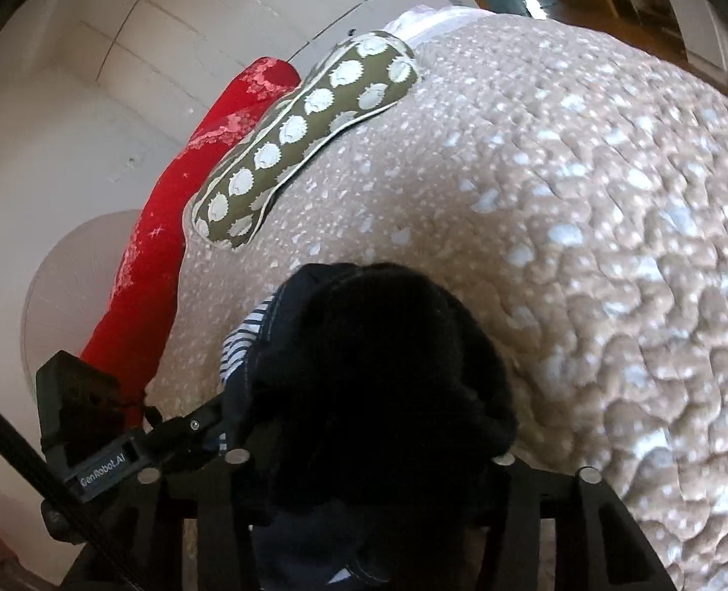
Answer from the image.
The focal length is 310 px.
Operator: How far does the red cushion at pixel 171,211 lie from the point of view of this shot, in centimeters? Answer in JSON.
Robot: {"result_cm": 60.4}
Operator: Guess how far point 410,212 is from the lens. [centimeters] Answer in JSON.
Robot: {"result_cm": 19.9}
Operator: I want to know how far point 327,99 is from the red cushion at pixel 171,211. [centimeters] Answer in JSON.
Robot: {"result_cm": 49.2}
Operator: Tell me the distance from the viewpoint to point 327,99. [centimeters] Answer in JSON.
Robot: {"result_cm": 32.3}
Operator: Looking at this photo, what's the depth of point 223,333, in centimeters? Answer in JSON.
Robot: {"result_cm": 33.1}
